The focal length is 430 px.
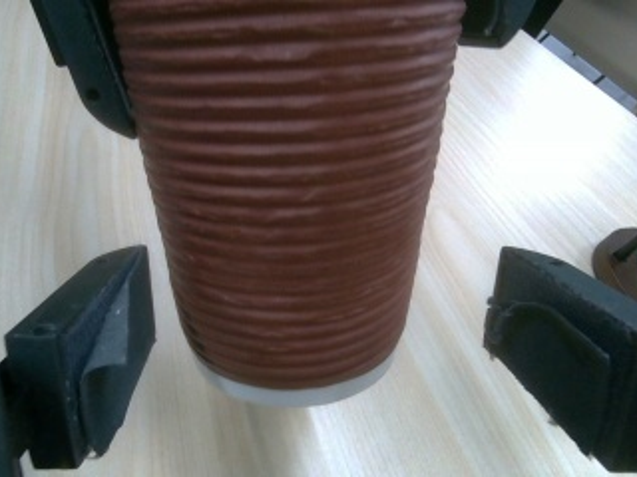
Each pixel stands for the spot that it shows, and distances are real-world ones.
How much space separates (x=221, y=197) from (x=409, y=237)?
0.136 feet

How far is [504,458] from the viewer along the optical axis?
17.7cm

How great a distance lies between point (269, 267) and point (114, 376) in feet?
0.111

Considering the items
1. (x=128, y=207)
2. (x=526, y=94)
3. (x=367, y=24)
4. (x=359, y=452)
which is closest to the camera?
(x=367, y=24)

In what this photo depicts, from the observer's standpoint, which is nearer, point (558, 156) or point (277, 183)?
point (277, 183)

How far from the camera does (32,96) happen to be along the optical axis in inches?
9.09

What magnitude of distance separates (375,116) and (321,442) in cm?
12.8

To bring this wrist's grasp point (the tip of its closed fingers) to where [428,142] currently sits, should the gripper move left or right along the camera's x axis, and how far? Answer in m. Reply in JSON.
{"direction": "right", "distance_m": 0.023}

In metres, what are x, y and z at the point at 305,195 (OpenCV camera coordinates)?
(-0.002, -0.008, 0.078)

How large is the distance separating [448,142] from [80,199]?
0.253 metres

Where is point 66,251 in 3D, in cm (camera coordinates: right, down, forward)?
(-10.8, 0.6, 17.6)

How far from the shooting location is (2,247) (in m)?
0.169

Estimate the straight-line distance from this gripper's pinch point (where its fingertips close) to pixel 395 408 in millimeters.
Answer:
94

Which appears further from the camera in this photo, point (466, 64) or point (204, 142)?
point (466, 64)

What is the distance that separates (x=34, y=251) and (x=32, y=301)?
0.080 ft

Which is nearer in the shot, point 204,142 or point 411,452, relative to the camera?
point 204,142

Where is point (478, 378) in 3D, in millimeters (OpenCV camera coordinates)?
(71, 62, 199)

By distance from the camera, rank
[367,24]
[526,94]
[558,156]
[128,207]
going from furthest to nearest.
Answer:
[526,94]
[558,156]
[128,207]
[367,24]

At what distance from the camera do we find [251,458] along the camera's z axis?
0.485ft

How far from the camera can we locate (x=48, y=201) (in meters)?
0.190

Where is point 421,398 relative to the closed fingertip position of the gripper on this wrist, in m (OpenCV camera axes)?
(0.043, 0.060, 0.070)

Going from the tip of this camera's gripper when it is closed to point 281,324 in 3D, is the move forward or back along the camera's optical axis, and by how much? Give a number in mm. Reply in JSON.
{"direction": "back", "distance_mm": 21}

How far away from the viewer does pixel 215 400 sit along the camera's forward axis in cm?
15.6

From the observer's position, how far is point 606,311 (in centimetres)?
6.2

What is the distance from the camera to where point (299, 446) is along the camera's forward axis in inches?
6.12

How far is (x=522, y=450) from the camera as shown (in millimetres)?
182

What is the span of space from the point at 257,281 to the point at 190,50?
4.4cm
